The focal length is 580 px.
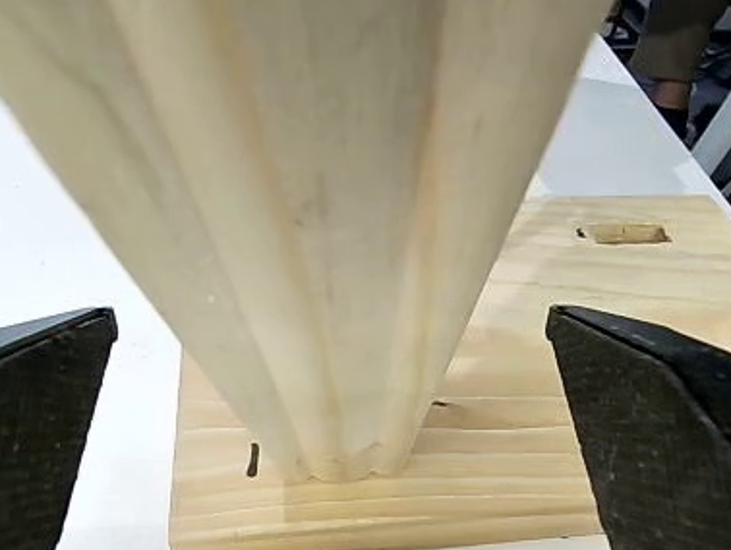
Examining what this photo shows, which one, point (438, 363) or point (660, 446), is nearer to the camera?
point (660, 446)

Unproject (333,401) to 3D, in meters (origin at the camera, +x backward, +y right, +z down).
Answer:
(-0.112, -0.006, 0.024)

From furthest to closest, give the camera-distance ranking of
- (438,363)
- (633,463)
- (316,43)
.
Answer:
1. (438,363)
2. (633,463)
3. (316,43)

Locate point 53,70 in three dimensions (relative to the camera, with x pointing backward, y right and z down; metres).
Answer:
(-0.060, -0.033, -0.021)

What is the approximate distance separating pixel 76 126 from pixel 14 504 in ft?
0.15

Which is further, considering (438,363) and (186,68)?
(438,363)

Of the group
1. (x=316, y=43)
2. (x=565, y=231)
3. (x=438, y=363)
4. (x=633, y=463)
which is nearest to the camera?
(x=316, y=43)

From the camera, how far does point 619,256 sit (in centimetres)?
21.9

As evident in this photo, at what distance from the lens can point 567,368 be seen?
95mm

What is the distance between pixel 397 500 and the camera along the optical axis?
15.4 centimetres

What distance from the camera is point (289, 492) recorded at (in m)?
0.15

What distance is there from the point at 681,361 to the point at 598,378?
1.5 cm

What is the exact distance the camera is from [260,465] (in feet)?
0.51

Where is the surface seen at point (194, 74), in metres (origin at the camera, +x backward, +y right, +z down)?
(-0.059, -0.018, -0.020)

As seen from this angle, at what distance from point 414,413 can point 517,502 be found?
54mm

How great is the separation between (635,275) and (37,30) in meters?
0.19

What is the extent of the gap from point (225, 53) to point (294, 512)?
0.403 feet

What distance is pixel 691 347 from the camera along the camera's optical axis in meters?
0.07

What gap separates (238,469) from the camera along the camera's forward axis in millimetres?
155

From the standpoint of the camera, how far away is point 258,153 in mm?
61

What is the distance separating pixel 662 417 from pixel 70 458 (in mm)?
77

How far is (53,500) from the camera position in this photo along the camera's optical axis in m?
0.08

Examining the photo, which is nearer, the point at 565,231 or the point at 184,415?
the point at 184,415
